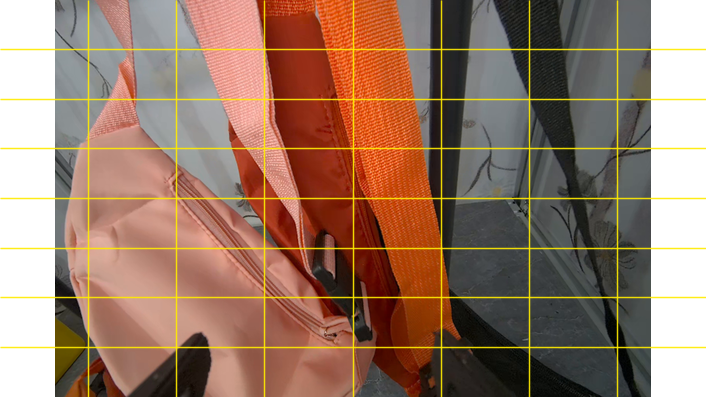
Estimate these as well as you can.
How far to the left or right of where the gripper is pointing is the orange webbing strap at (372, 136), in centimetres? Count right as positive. 2.5
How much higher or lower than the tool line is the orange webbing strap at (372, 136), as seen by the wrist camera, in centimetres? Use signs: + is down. -5.8
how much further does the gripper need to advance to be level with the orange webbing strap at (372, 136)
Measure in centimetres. 5.8
